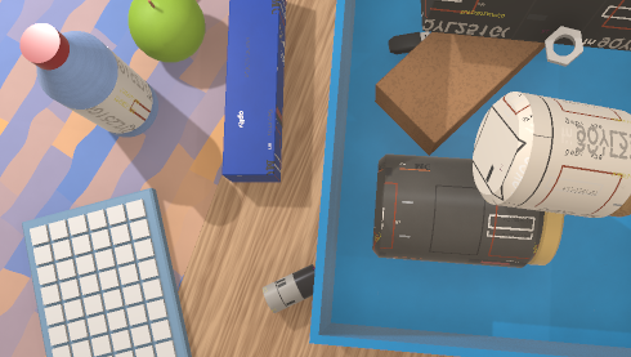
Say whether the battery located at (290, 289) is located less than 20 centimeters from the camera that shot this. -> no
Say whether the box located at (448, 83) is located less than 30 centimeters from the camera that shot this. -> no
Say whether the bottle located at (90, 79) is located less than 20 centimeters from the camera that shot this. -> no
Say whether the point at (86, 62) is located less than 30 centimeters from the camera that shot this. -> no
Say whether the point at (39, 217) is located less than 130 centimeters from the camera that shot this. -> yes
